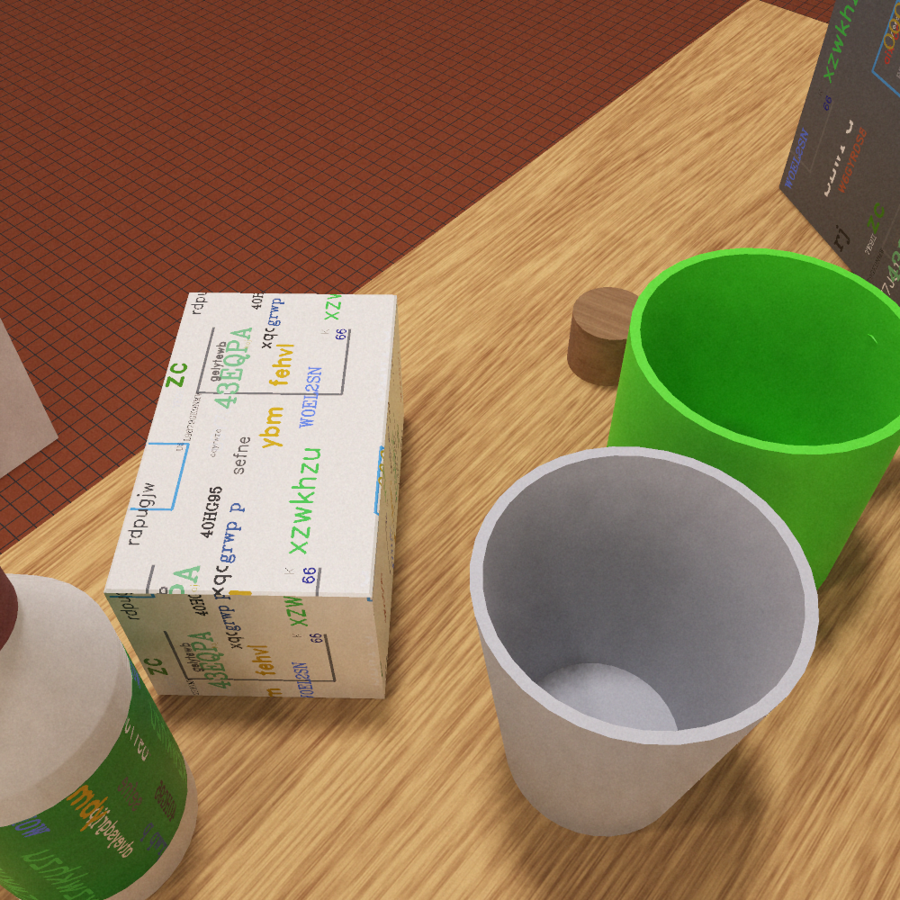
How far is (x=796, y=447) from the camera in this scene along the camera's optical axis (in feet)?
0.85

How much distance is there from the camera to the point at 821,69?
0.43 meters

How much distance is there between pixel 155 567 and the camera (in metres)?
0.27

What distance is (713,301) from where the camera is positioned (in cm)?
32.4

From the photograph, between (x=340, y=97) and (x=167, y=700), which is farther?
(x=340, y=97)

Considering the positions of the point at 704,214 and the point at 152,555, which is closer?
the point at 152,555

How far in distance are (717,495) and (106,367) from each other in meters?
1.42

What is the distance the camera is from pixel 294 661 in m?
0.29

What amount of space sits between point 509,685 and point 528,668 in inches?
3.26

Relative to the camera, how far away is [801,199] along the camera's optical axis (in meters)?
0.46

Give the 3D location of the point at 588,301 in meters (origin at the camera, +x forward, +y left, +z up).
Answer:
(0.388, -0.055, 0.059)

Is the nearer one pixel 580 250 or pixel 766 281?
pixel 766 281

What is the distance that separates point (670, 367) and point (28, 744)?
236 mm

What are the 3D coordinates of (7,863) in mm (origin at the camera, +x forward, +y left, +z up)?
(226, 103, -96)

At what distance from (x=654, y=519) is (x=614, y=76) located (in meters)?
2.00

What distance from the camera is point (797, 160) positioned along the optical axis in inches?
18.03

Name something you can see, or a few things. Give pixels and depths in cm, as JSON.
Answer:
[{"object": "cup", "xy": [634, 628], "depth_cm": 29.6}]

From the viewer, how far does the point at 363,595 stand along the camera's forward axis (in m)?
0.26
